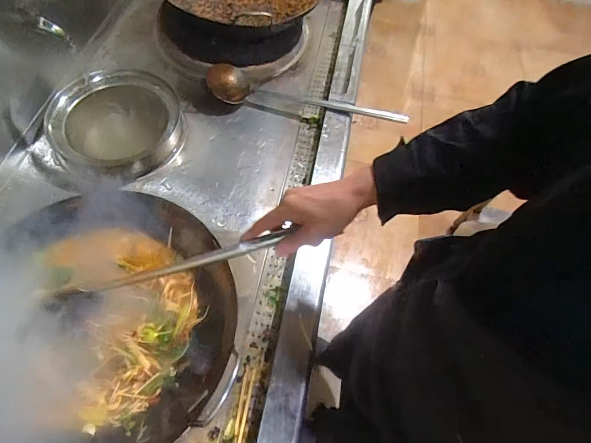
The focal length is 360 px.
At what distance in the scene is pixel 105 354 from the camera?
1.821ft

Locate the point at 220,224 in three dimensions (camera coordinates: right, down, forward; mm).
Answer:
(-164, 6, 778)

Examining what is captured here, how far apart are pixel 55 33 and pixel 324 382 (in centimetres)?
126.8

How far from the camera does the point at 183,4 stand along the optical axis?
2.966 feet

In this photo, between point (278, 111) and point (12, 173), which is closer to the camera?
point (12, 173)

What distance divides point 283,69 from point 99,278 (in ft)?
2.452

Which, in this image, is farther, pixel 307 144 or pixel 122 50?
pixel 122 50

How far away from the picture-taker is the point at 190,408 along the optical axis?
18.45 inches

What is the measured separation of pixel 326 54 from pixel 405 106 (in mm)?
1053

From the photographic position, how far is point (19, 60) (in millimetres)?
824

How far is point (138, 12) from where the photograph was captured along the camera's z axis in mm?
1089

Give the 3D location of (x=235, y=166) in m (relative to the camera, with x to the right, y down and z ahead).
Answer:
(-0.145, -0.132, 0.858)

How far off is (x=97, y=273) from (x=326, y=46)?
0.902 m

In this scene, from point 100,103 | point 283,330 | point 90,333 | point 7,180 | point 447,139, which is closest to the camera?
point 447,139

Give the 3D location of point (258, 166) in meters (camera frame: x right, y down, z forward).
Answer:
(-0.090, -0.131, 0.861)

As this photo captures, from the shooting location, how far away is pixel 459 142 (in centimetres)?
42.5

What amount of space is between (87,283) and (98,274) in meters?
0.022

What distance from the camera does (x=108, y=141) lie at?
86.6 centimetres

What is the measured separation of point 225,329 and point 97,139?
24.53 inches

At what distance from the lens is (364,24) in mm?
1093

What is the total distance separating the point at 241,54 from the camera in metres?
1.001

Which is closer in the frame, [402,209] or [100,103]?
[402,209]

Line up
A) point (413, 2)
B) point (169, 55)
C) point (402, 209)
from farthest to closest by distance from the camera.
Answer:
point (413, 2)
point (169, 55)
point (402, 209)
